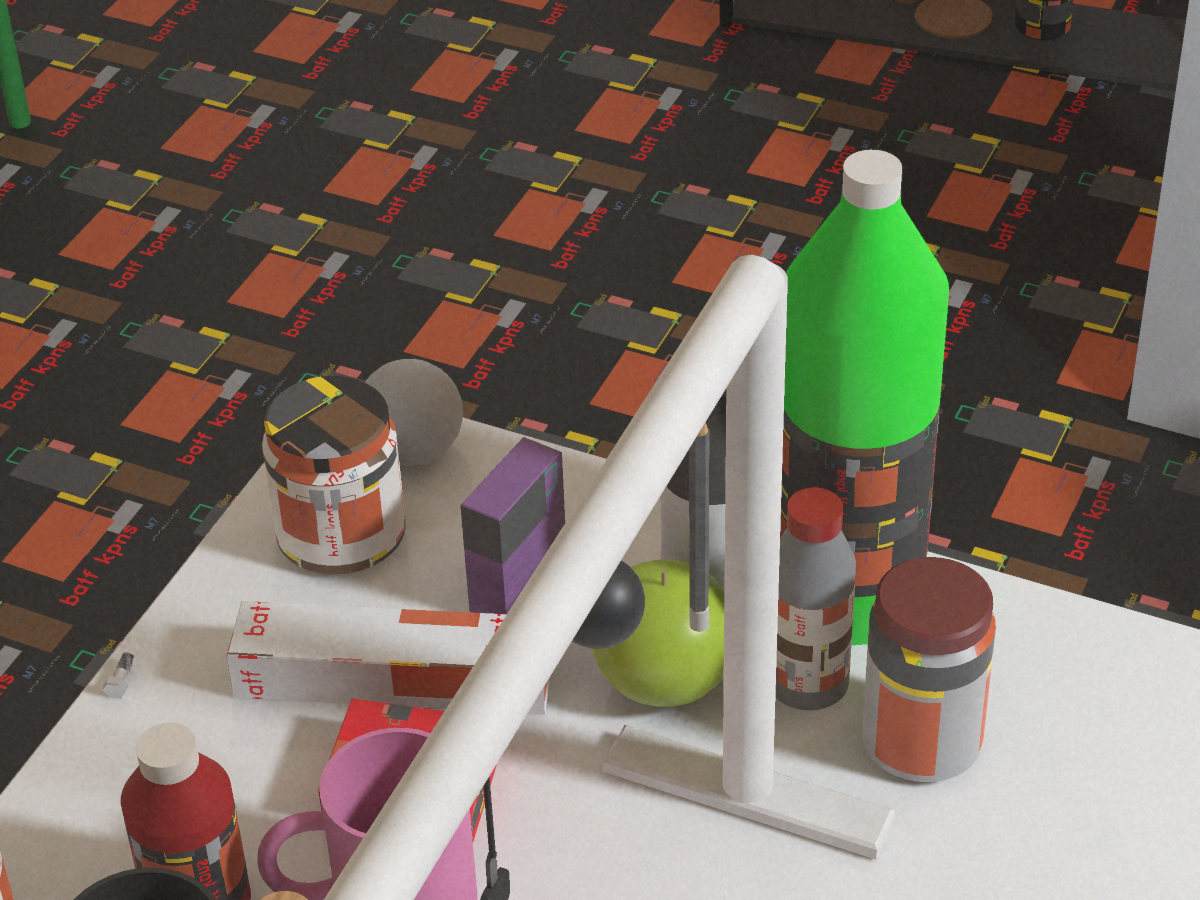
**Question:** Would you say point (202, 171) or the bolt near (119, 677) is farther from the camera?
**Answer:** point (202, 171)

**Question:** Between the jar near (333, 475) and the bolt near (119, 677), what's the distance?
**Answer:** about 0.17 m

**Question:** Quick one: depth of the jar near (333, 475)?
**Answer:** about 1.52 m

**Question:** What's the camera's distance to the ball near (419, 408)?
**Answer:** about 1.60 m

